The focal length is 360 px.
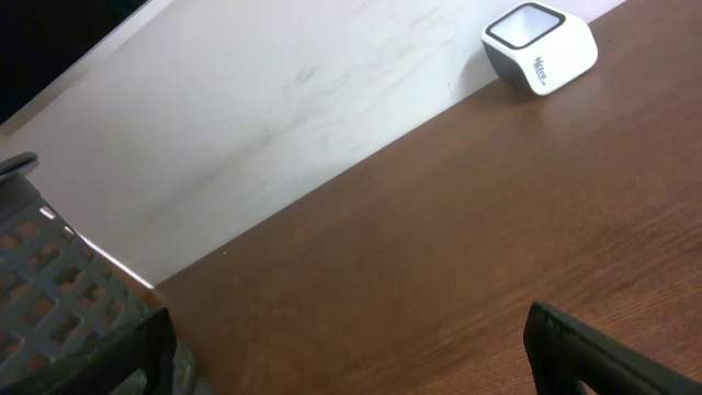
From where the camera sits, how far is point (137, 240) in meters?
0.70

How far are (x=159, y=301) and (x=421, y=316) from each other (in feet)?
1.88

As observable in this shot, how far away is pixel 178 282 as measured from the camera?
697mm

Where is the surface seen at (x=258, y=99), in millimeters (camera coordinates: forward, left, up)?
(581, 153, 162)

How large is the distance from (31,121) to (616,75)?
85.3 centimetres

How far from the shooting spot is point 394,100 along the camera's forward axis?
595 millimetres

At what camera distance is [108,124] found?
58.8 centimetres

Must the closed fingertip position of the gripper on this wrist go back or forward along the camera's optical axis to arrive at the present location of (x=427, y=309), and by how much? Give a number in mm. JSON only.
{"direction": "forward", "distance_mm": 216}

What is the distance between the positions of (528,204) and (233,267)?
0.47 m

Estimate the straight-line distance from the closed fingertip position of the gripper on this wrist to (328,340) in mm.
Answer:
276

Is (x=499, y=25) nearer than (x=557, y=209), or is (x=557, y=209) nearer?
(x=557, y=209)

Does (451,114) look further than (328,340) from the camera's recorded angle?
Yes

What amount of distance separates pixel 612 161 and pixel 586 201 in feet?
0.17

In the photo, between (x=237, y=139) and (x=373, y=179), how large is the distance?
0.812 ft

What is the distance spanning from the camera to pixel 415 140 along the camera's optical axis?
58.0 centimetres

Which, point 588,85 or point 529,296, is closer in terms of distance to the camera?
point 529,296

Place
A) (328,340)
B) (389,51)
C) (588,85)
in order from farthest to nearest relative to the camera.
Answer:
1. (389,51)
2. (588,85)
3. (328,340)

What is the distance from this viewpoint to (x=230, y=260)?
63.5 centimetres

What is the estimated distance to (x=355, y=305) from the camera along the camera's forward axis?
0.36 meters

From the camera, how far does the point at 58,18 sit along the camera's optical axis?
1.718 ft

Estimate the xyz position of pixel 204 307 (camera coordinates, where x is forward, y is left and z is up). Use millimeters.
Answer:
(551, 229, -170)

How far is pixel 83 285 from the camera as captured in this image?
0.28 metres

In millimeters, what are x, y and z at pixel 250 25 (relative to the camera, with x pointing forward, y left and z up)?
(528, 151, 257)

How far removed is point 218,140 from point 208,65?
0.408 ft

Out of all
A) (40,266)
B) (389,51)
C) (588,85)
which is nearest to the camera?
(40,266)

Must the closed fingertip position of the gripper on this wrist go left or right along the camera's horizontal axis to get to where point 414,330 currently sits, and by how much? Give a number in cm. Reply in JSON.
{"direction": "right", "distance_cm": 5.4}

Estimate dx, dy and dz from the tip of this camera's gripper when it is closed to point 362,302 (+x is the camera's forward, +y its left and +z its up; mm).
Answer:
(268, -12, -72)
